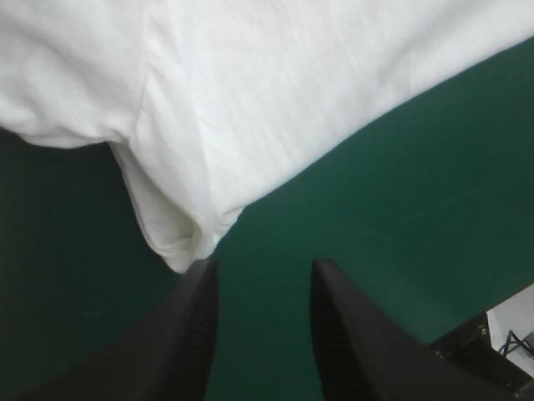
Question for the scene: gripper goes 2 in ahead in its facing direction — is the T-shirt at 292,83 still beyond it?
yes
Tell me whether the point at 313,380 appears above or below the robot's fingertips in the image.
below
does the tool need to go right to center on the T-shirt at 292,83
yes
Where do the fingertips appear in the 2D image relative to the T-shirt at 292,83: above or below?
below
